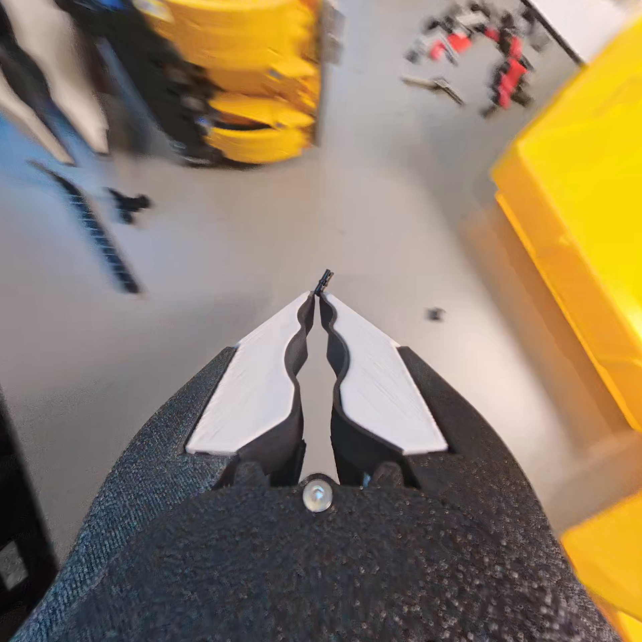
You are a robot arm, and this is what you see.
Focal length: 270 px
**the depth at point (393, 324)?**
The depth is 19.5 cm.

**the depth at point (400, 184)?**
The depth is 21.2 cm.

**Under 10 cm from the camera, point (266, 155)? True or false?**
False.

**Point (446, 337) is how far from the camera?**
I'd estimate 19.4 cm.

**How far into the scene is point (556, 323), counting from the camera?**
19.6 cm or so.

**Can you tell how far point (551, 358) is from the camera?**
Close to 19.2 cm.

